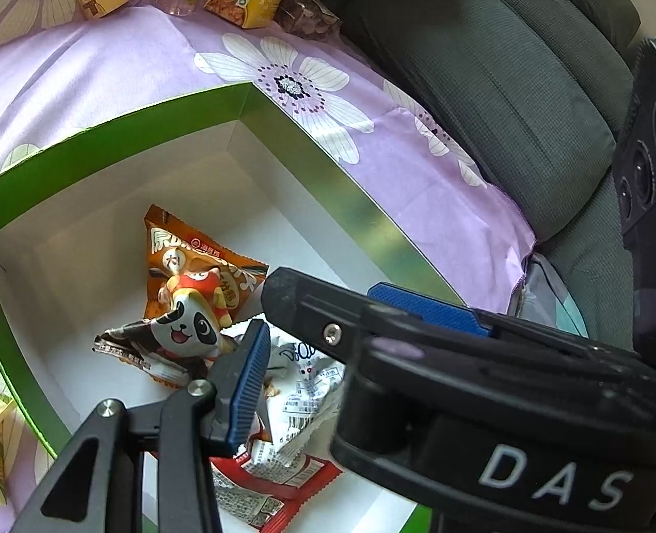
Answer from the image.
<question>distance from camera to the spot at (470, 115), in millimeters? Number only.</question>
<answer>510</answer>
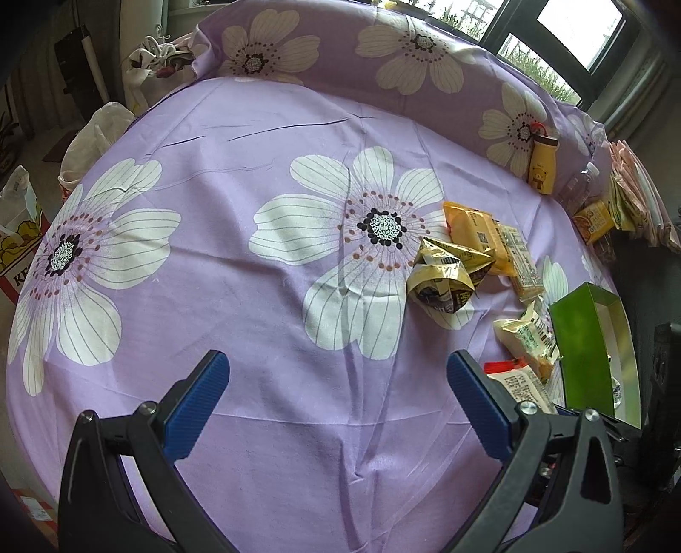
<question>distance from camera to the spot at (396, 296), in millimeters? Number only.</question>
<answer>219</answer>
